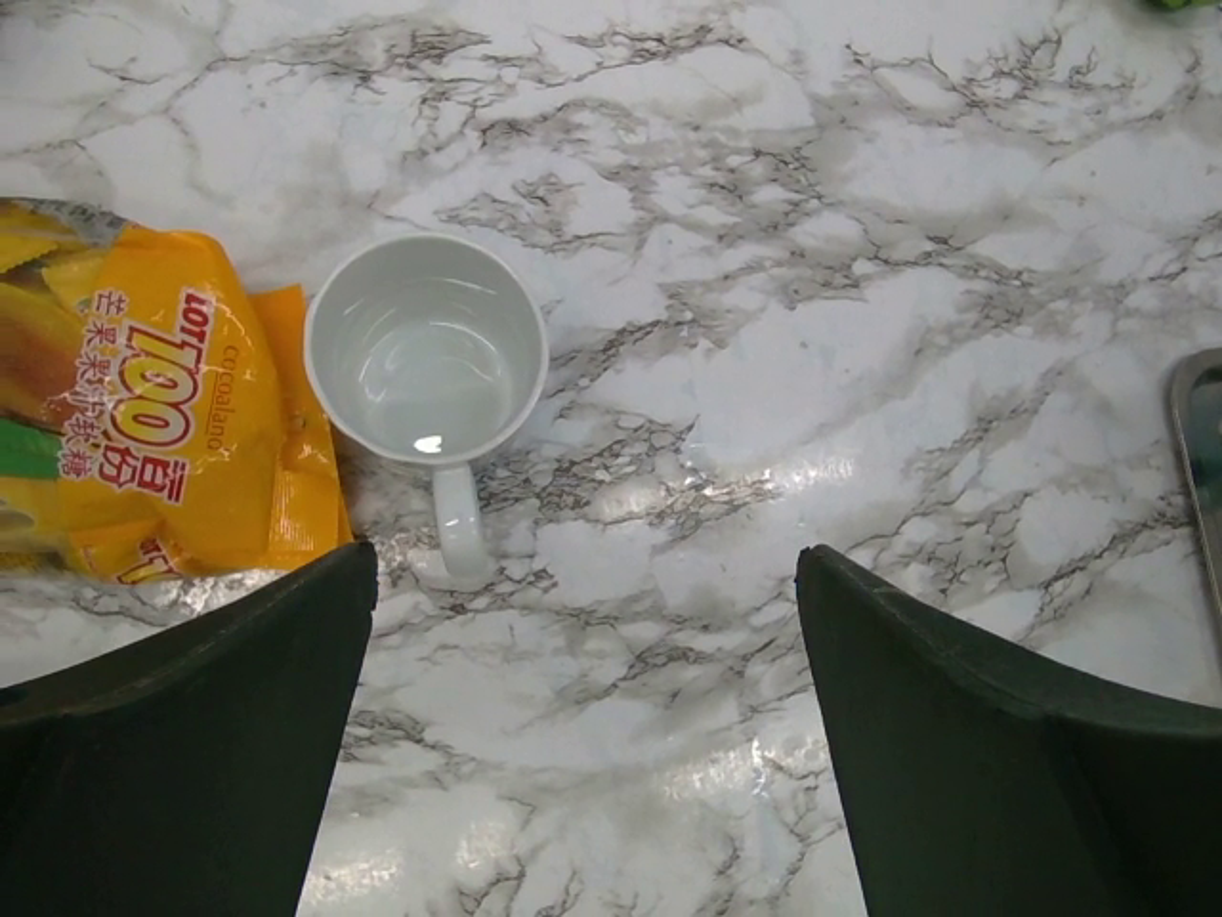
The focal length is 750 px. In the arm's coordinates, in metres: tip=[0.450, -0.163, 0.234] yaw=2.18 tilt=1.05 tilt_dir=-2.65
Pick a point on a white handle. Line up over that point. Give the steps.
White handle: pixel (468, 564)
Spot straight below the gripper: (508, 580)
Error right in the picture ≈ -0.020 m
Error up in the picture ≈ 0.005 m
Picture right, in the arm's axes = (cos(yaw), sin(yaw)) = (cos(2.18), sin(2.18)) = (-0.572, 0.820)
Picture up, in the arm's axes = (-sin(yaw), cos(yaw)) = (-0.820, -0.572)
Move = error right × picture right + error up × picture up = -0.020 × (-0.572, 0.820) + 0.005 × (-0.820, -0.572) = (0.007, -0.019) m
Target = tip + move = (0.450, -0.163) + (0.007, -0.019) = (0.457, -0.182) m
Distance to move = √(0.007² + (-0.019)²) = 0.02025 m
Lined up before moving (within 0.02 m)? 0.02025 ≥ 0.02, so no
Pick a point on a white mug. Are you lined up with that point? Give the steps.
White mug: pixel (426, 339)
Spot straight below the gripper: (508, 580)
Error right in the picture ≈ -0.042 m
Error up in the picture ≈ 0.115 m
Picture right, in the arm's axes = (cos(yaw), sin(yaw)) = (cos(2.18), sin(2.18)) = (-0.572, 0.820)
Picture up, in the arm's axes = (-sin(yaw), cos(yaw)) = (-0.820, -0.572)
Move = error right × picture right + error up × picture up = -0.042 × (-0.572, 0.820) + 0.115 × (-0.820, -0.572) = (-0.070, -0.100) m
Target = tip + move = (0.450, -0.163) + (-0.070, -0.100) = (0.380, -0.263) m
Distance to move = √((-0.070)² + (-0.100)²) = 0.122 m
Lined up (within 0.02 m)? 0.122 ≥ 0.02, so no
